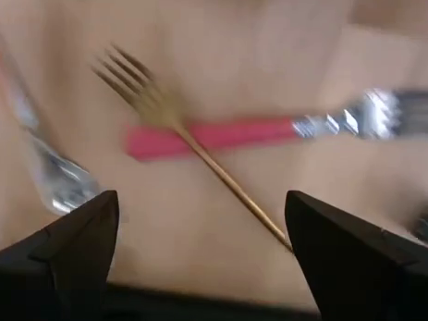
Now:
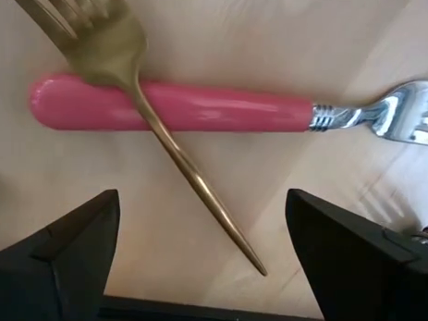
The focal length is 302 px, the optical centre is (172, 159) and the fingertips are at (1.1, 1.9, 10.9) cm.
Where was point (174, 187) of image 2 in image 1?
[218, 192]
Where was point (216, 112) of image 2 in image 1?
[234, 135]
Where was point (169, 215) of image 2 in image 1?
[217, 214]
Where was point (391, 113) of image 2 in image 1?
[357, 117]
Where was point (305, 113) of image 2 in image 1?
[291, 126]
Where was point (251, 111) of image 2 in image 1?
[256, 131]
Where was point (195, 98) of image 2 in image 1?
[219, 128]
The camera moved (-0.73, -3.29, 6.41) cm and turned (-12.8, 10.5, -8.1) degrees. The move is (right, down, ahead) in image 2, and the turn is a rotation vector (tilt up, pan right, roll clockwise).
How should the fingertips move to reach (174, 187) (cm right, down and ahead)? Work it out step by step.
In image 1: (218, 192)
Lens distortion: small
With the camera's turn undone = (218, 192) rotated by (12.8, -10.5, 8.1) degrees = (162, 126)
Shift in y = 126 − 187 = -61 px
Pixels from centre = 126 − 159 = -33 px
Depth = (focal length × move down − pixels from centre × move ahead) / shift = (302 × (-3.29) − (-33) × 6.41) / (-61) = (-993.58 − (-211.53)) / (-61) = -782.05 / (-61) = 12.8 cm
Right of the camera = (x − centre x) × depth / focal length = (174 − 172) × 12.8 / 302 = 0.1 cm
Down from the camera = (y − centre y) × depth / focal length = (187 − 159) × 12.8 / 302 = 1.2 cm
Offset = (right, down, depth) − fingertips = (0.1, 1.2, 12.8) − (1.1, 1.9, 10.9) = (-1.0, -0.7, 1.9) cm
Is that point where the fingertips would close? no
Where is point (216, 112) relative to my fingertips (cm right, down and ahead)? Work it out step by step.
In image 1: (234, 135)
Lens distortion: small
With the camera's turn undone = (234, 135) rotated by (12.8, -10.5, 8.1) degrees = (187, 71)
Shift in y = 71 − 112 = -41 px
Pixels from centre = 71 − 159 = -88 px
Depth = (focal length × move down − pixels from centre × move ahead) / shift = (302 × (-3.29) − (-88) × 6.41) / (-41) = (-993.58 − (-564.08)) / (-41) = -429.5 / (-41) = 10.5 cm
Right of the camera = (x − centre x) × depth / focal length = (216 − 172) × 10.5 / 302 = 1.5 cm
Down from the camera = (y − centre y) × depth / focal length = (112 − 159) × 10.5 / 302 = -1.6 cm
Offset = (right, down, depth) − fingertips = (1.5, -1.6, 10.5) − (1.1, 1.9, 10.9) = (0.4, -3.5, -0.4) cm
Is that point where the fingertips would close? no
